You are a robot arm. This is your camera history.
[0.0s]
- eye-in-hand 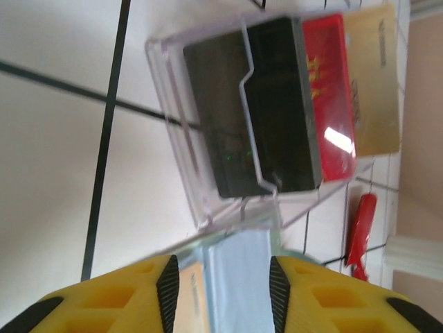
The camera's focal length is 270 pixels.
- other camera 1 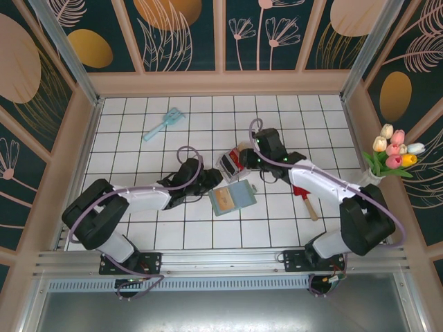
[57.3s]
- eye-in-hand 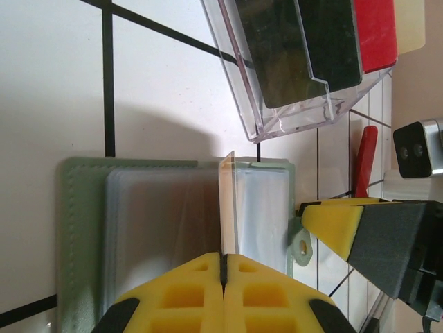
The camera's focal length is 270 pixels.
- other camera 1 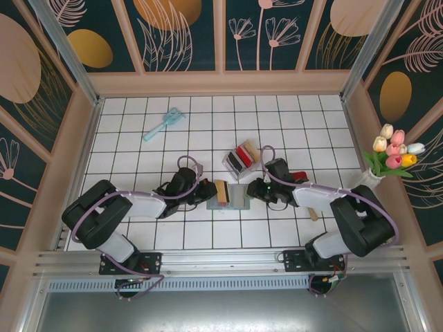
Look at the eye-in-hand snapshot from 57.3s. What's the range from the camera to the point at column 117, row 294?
9.8 cm

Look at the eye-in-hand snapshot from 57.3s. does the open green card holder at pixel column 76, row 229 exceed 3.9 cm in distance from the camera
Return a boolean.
true

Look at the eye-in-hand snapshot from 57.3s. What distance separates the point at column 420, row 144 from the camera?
19.9 cm

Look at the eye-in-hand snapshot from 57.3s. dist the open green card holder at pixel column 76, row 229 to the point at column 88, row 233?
0.4 cm

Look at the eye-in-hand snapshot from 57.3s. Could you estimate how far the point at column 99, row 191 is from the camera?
9.6 cm

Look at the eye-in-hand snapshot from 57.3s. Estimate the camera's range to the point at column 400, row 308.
59.5 cm

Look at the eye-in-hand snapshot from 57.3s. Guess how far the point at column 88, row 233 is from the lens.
9.3 cm

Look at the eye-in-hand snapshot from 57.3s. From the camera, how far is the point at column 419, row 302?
16.2 cm

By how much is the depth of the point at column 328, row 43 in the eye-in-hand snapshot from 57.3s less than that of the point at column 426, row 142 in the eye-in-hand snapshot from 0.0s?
42.6 cm

